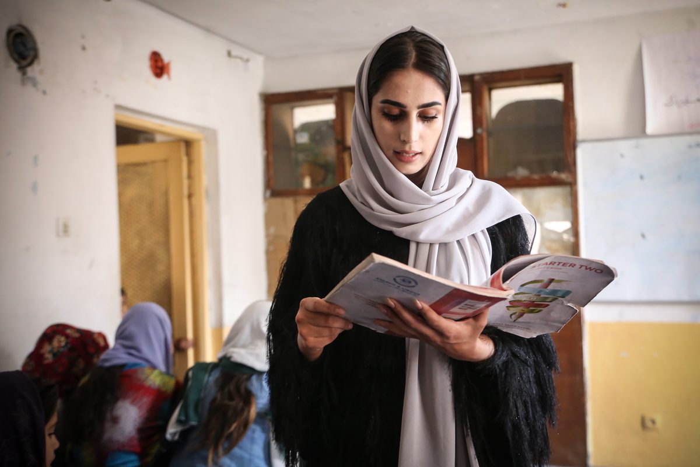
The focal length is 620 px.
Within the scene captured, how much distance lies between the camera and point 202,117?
369 centimetres

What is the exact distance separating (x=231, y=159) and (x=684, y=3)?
2.81 metres

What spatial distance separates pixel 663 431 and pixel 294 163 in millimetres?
2837

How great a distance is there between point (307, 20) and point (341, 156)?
3.07 ft

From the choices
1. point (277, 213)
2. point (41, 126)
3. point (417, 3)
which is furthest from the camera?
point (277, 213)

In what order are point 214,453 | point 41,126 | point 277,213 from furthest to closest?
point 277,213 > point 41,126 > point 214,453

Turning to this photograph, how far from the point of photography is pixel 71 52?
2.70m

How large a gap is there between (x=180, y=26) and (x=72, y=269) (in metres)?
1.58

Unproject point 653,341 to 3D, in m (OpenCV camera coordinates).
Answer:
(1.77, 0.63, 3.59)

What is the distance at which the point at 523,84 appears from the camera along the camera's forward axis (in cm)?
380

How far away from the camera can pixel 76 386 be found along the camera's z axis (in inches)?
97.6

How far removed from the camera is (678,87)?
11.5 feet

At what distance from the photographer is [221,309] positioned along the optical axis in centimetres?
387

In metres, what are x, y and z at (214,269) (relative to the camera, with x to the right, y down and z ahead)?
(-0.86, 0.23, 3.90)

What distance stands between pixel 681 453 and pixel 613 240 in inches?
49.6

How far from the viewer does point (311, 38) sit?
391cm

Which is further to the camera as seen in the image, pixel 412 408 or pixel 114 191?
pixel 114 191

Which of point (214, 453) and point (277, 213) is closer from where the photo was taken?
point (214, 453)

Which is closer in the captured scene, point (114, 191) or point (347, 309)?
point (347, 309)

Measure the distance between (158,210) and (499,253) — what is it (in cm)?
311

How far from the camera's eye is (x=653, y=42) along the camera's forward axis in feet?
11.7

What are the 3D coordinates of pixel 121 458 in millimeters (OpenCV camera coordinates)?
(-802, 787, 2154)

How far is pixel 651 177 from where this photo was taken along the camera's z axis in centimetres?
360
